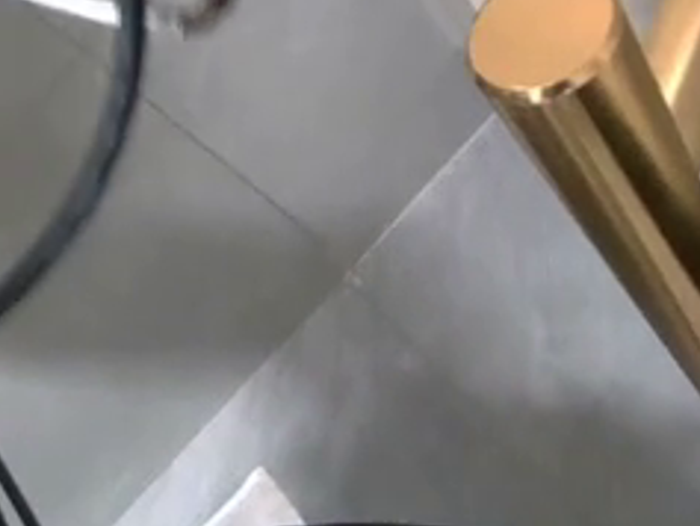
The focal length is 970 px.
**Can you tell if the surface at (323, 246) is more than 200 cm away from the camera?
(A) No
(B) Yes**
(A)

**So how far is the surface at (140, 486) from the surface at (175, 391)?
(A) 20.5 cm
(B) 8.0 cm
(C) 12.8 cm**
(C)

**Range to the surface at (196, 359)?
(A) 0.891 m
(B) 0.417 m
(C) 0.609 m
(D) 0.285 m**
(A)

